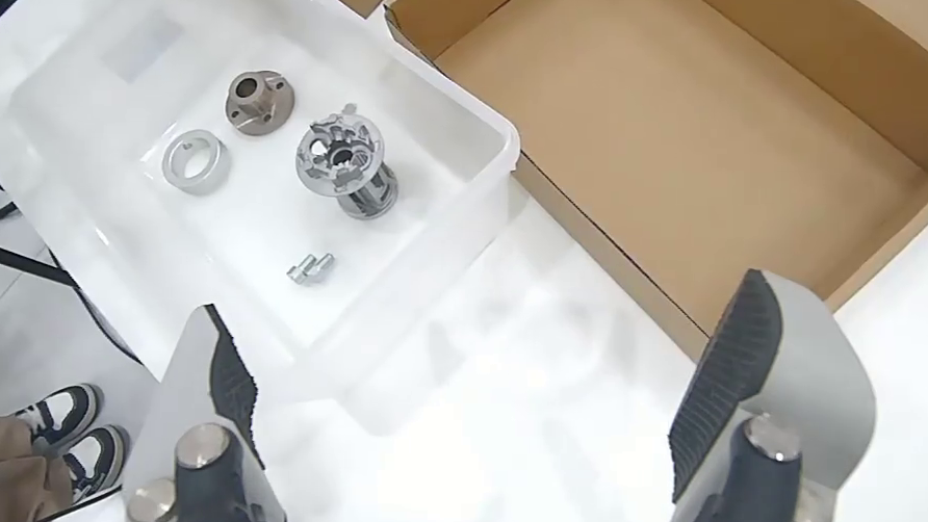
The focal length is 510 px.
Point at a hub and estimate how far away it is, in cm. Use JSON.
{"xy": [256, 104], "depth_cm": 38.3}
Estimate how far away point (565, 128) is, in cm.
37.3
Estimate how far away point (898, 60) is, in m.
0.294
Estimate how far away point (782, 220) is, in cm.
32.4
